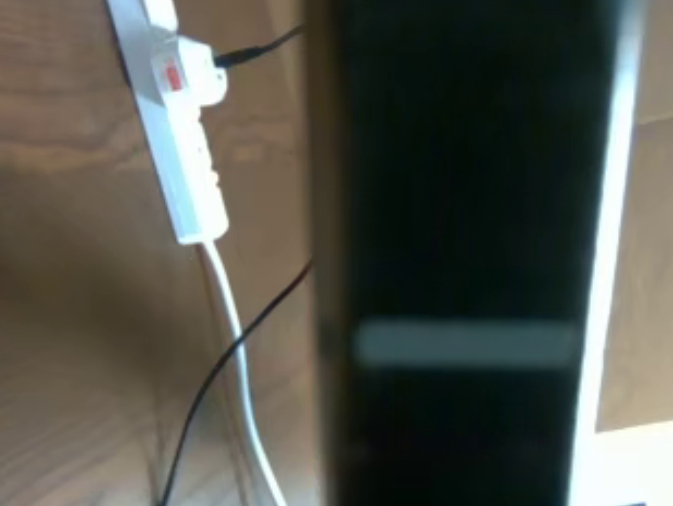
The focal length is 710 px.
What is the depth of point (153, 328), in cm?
49.5
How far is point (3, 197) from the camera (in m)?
0.37
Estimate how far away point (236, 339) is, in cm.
62.7
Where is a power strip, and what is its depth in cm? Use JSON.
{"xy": [175, 73], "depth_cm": 51.5}
